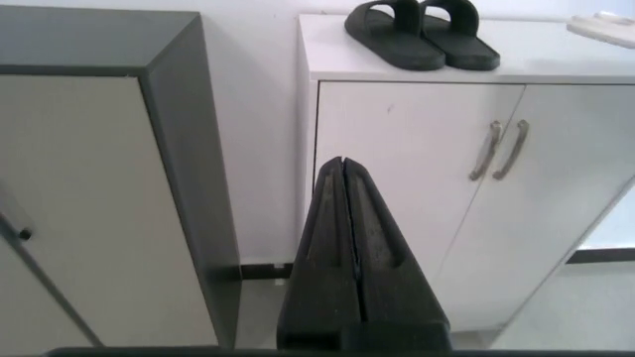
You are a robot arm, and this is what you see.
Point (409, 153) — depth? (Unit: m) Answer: 0.478 m.
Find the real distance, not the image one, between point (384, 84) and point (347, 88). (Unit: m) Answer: 0.047 m.
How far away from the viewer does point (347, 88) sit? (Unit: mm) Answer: 408 mm.
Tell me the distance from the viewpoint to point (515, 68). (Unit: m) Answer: 0.423 m.
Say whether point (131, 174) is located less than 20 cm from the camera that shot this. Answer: No.
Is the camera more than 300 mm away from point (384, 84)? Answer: Yes.
